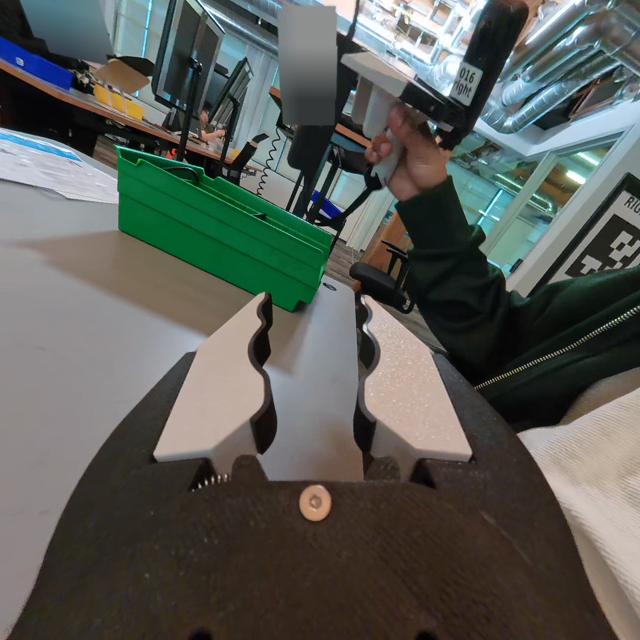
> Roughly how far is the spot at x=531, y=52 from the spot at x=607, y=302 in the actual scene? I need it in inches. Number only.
119.8
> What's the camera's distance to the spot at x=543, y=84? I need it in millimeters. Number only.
2486
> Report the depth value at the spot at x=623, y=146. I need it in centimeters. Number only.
215.6
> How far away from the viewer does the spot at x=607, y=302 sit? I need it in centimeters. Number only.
27.7
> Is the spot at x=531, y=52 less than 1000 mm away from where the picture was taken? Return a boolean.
False
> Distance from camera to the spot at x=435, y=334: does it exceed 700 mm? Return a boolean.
False
